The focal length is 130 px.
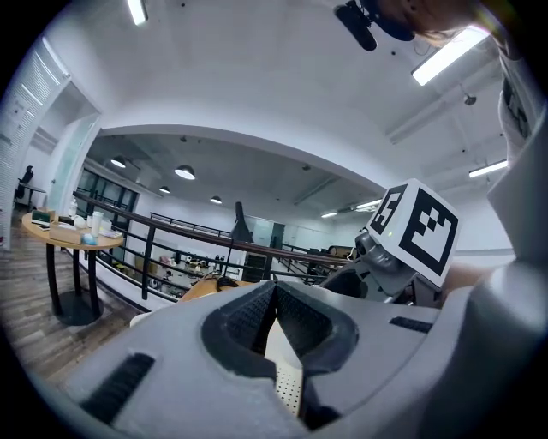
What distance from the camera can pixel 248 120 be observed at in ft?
4.317

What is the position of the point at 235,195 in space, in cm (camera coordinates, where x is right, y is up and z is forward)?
(-179.3, 106.8, 587.4)

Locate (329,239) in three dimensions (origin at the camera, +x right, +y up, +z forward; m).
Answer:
(2.848, -1.115, 6.212)

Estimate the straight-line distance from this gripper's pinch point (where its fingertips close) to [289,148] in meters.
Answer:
1.561

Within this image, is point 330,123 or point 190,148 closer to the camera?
point 330,123

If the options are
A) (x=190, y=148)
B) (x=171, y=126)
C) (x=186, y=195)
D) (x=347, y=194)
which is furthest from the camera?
(x=186, y=195)

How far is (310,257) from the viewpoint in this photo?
1.293m

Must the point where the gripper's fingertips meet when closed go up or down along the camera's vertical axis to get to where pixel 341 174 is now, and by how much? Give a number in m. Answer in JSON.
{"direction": "up", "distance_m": 0.659}

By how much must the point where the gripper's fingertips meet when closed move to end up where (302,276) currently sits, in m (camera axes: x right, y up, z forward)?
(0.308, -0.578, 1.187)

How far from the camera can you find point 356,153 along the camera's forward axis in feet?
5.276

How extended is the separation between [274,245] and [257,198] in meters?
2.506

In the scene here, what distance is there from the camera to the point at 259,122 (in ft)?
4.399

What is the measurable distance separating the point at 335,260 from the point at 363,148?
1783 mm

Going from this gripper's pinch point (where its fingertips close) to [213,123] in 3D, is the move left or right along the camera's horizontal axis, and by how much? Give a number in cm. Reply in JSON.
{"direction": "left", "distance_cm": 69.9}

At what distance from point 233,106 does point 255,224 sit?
574.3cm

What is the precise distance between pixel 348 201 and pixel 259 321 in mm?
6204

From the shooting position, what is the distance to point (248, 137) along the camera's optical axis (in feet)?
4.334

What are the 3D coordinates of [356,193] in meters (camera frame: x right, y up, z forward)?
(3.186, 0.934, 4.389)

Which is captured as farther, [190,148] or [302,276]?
[190,148]

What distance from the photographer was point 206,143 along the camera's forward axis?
3117mm

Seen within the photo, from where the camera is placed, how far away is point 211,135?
1329mm

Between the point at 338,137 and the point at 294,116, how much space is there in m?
0.709

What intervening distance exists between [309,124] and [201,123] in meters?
1.372

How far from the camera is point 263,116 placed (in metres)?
1.364

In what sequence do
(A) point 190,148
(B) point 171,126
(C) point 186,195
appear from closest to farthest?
(B) point 171,126
(A) point 190,148
(C) point 186,195

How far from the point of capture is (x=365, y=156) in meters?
1.649

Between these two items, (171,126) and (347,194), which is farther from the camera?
(347,194)
